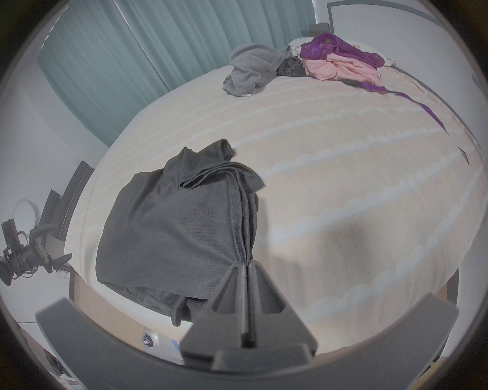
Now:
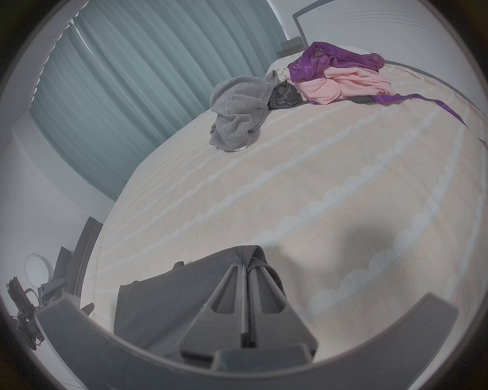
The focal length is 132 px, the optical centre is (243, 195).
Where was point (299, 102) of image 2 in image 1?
[302, 74]
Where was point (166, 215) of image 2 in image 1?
[177, 133]
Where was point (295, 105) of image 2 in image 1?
[298, 76]
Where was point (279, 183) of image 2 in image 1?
[269, 113]
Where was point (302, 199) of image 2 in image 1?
[281, 121]
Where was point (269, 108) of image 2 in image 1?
[277, 74]
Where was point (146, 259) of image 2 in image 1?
[153, 163]
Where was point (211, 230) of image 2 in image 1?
[216, 135]
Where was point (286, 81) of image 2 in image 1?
[297, 56]
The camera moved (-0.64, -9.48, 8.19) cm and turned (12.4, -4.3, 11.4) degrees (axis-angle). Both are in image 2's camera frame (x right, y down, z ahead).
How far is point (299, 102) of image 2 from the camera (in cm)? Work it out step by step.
Same point in image 1: (302, 74)
Lens distortion: too large to triangulate
Depth by eye ≈ 27.7 cm
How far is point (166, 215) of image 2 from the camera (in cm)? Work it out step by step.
Same point in image 1: (177, 133)
Lens distortion: too large to triangulate
Depth by eye ≈ 24.7 cm
